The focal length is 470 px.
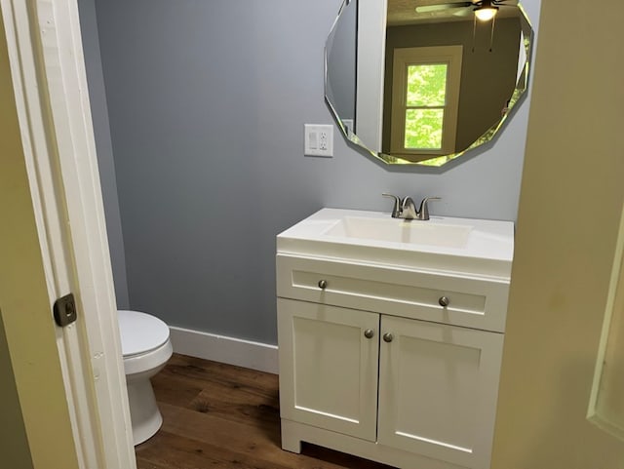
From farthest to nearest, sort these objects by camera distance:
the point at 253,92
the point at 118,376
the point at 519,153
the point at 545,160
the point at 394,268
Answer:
1. the point at 253,92
2. the point at 519,153
3. the point at 394,268
4. the point at 118,376
5. the point at 545,160

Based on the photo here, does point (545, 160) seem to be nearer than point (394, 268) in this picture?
Yes

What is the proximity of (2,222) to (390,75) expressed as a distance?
1469 mm

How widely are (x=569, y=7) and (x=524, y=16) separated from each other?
1418 mm

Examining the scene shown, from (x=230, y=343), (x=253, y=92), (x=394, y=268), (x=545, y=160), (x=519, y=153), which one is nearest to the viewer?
(x=545, y=160)

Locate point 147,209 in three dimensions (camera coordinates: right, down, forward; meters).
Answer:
(-0.85, -0.13, 2.40)

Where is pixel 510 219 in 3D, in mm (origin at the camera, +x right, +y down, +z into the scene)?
(768, -57, 1802)

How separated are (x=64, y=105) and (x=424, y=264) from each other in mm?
1062

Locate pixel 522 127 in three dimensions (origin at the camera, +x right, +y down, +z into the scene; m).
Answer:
(0.77, -0.39, 1.70)

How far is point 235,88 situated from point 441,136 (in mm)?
915

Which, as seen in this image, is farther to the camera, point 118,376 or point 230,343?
point 230,343

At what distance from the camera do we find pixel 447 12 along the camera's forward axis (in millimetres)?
1704

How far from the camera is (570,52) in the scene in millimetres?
421

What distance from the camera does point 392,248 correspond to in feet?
4.82

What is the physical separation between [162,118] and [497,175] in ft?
5.03

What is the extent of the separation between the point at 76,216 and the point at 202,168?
4.72 ft

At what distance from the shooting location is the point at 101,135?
2.33m

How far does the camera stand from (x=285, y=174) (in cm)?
207

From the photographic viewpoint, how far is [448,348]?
1.47 m

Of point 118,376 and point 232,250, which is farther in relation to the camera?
point 232,250

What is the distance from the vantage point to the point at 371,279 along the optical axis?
150cm

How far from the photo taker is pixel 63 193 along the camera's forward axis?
78cm

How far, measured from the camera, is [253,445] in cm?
185
